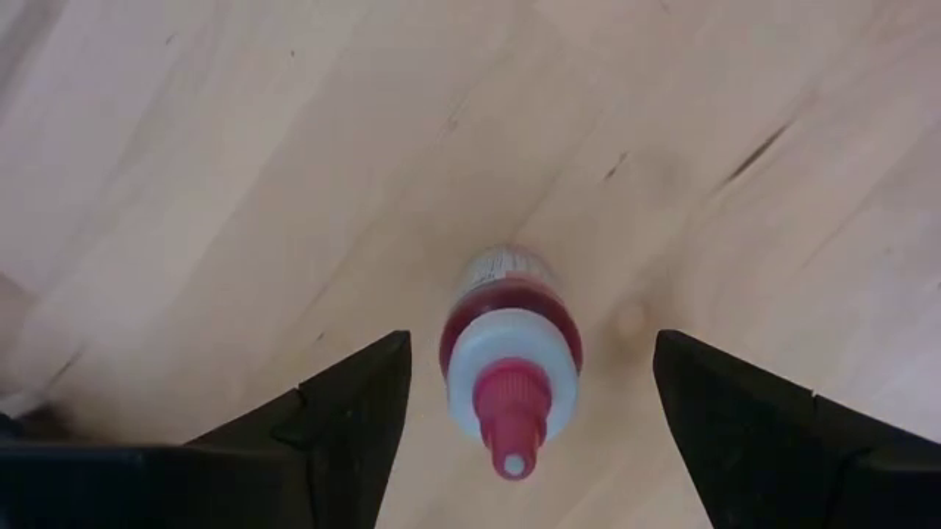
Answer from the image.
Quick one: depth of the red food coloring bottle @ (x=512, y=350)?
A. 217 millimetres
B. 54 millimetres
C. 108 millimetres
C
